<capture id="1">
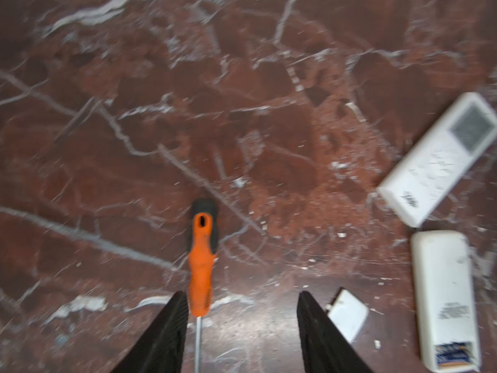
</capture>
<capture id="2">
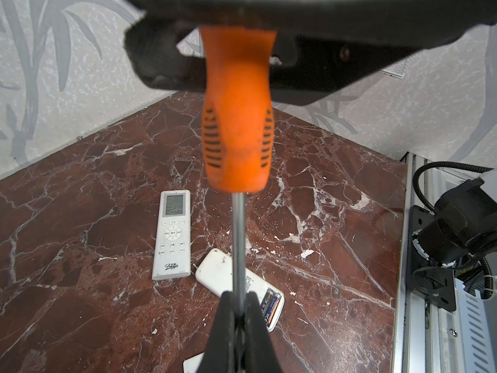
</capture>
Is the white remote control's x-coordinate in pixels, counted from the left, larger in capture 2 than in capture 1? No
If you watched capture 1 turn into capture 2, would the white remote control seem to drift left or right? Left
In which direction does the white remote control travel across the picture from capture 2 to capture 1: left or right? Right
